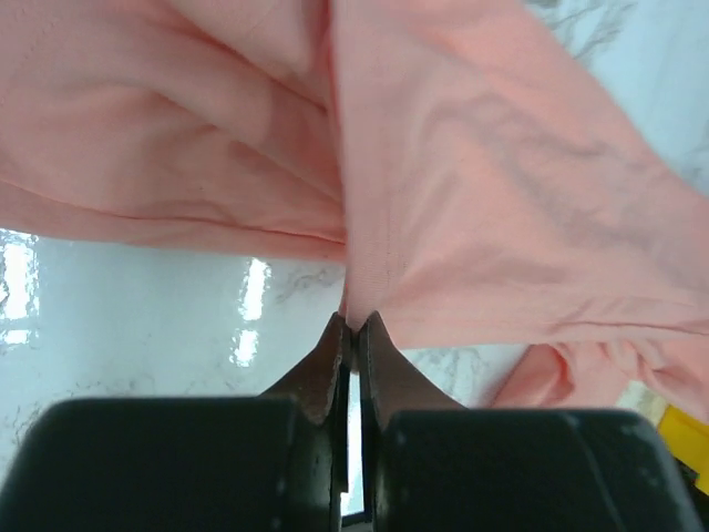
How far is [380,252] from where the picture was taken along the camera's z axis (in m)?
0.193

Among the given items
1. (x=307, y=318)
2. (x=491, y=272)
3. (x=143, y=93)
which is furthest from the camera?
(x=491, y=272)

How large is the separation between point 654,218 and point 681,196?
1.39 inches

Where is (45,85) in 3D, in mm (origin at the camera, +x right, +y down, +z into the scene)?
(-95, -55, 129)

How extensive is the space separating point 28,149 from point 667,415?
1.803 ft

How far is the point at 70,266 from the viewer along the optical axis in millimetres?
149

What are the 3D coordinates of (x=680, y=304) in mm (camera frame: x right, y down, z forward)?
(227, 26, 305)

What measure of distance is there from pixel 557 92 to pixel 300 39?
0.135m

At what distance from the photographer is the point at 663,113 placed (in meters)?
0.273

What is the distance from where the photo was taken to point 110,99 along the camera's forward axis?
137 mm

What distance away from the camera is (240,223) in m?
0.171

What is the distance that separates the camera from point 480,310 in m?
0.234

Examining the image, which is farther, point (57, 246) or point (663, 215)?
point (663, 215)

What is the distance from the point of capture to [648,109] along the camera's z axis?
26.4cm

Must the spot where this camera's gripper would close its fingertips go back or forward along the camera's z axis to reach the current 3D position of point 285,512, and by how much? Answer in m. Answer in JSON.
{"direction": "back", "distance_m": 0.115}

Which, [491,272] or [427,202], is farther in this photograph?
[491,272]

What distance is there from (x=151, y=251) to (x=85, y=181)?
31 millimetres

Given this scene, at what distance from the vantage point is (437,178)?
198 mm

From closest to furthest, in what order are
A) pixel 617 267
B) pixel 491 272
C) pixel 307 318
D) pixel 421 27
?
pixel 421 27 < pixel 307 318 < pixel 491 272 < pixel 617 267

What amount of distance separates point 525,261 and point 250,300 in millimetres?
146

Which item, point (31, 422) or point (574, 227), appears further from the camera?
point (574, 227)

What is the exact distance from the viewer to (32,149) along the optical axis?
0.133 metres

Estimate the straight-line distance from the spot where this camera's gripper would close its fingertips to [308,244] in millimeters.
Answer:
52

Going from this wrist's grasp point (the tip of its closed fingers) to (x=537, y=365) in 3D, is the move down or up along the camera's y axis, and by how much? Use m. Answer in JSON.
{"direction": "down", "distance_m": 0.046}

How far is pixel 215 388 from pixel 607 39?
26.6cm

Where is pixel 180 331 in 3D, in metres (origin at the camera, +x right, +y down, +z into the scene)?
(-0.073, 0.026, 0.175)

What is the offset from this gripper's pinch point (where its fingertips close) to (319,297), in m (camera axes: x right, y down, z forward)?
(-0.017, -0.005, 0.051)
